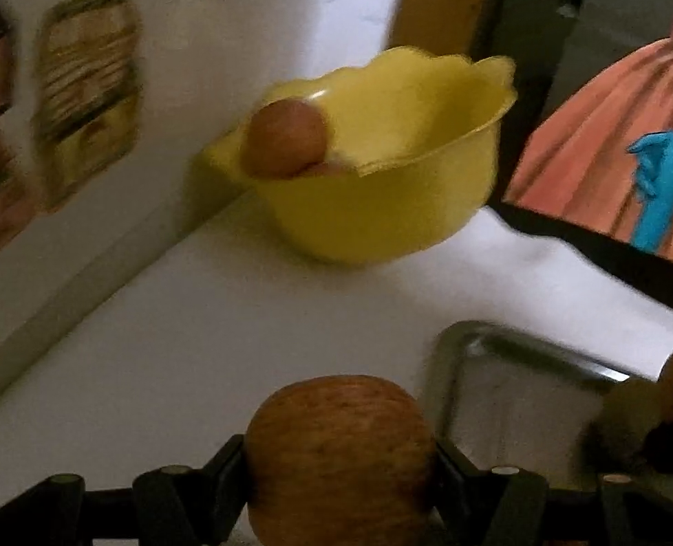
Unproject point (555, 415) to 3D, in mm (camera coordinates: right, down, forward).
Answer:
(136, 86, 287)

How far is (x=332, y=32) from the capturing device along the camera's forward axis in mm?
467

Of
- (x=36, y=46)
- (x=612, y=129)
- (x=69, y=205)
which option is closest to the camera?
(x=36, y=46)

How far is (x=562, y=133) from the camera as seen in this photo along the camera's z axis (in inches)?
26.66

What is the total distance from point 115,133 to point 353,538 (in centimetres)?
22.6

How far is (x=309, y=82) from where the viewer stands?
0.422 meters

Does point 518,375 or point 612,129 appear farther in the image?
point 612,129

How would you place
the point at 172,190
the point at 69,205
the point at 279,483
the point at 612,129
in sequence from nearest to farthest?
the point at 279,483 < the point at 69,205 < the point at 172,190 < the point at 612,129

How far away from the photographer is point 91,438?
21.3cm

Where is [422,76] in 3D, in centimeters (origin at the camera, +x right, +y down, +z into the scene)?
(6.9, -16.2, 39.2)

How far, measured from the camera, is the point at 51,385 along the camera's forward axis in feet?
0.749

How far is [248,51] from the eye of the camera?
1.155 ft

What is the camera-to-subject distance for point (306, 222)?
316mm

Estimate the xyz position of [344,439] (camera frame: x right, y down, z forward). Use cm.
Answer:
(0.2, 3.8, 11.4)

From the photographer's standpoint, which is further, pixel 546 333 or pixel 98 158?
pixel 546 333

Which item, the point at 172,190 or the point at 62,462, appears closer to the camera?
the point at 62,462

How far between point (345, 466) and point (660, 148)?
0.785 meters

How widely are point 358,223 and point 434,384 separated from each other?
10.4 cm

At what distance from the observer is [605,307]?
0.407m

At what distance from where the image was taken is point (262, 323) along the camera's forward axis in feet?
1.000

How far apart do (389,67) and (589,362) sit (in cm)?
28.2

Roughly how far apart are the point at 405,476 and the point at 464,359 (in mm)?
199

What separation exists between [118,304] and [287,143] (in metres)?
0.151
